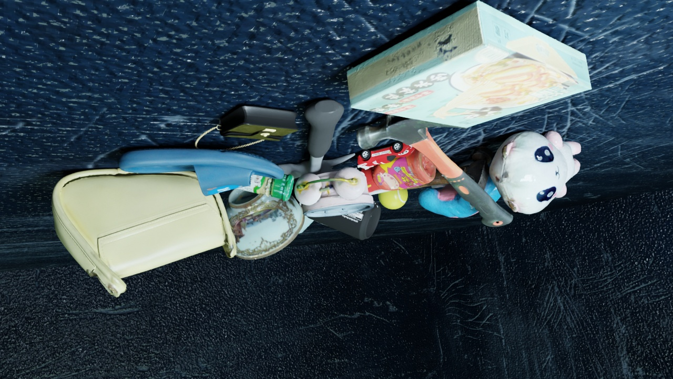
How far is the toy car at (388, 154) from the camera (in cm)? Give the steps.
Edge pixels: (357, 167), (414, 148)
Actual size ≈ 9.5 cm
Size in the image = √((414 − 357)² + (167 − 148)²) = 60 px
Focal length ≈ 480 px
Depth = focal length × actual size / size in the image = 480 × 9.5 / 60 = 76.0 cm
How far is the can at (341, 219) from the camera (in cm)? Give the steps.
Edge pixels: (302, 205), (372, 233)
Actual size ≈ 14.8 cm
Size in the image = √((372 − 302)² + (233 − 205)²) = 75 px
Depth = focal length × actual size / size in the image = 480 × 14.8 / 75 = 94.7 cm
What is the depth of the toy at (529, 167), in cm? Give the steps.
Edge pixels: (489, 169), (579, 169)
Actual size ≈ 15.0 cm
Size in the image = 579 − 489 = 90 px
Depth = focal length × actual size / size in the image = 480 × 15.0 / 90 = 80.0 cm
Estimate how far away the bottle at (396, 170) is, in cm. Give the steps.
Edge pixels: (367, 189), (433, 164)
Actual size ≈ 12.3 cm
Size in the image = √((433 − 367)² + (189 − 164)²) = 71 px
Depth = focal length × actual size / size in the image = 480 × 12.3 / 71 = 83.2 cm
